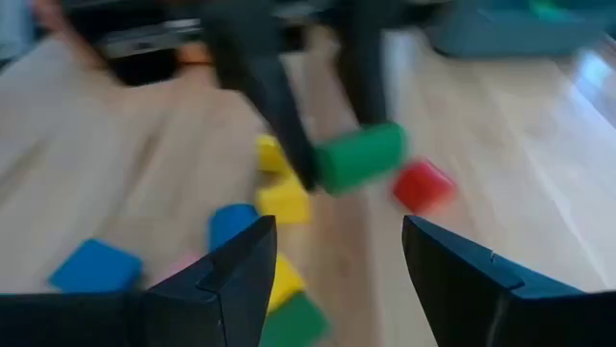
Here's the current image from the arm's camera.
the small green block at x=295, y=327 vs the red block at x=424, y=188 nearest fingers ... The small green block
sideways alignment to the blue rounded block at x=234, y=217 ... Left by 0.060 m
the blue rounded block at x=234, y=217 distance along gripper axis ... 0.078 m
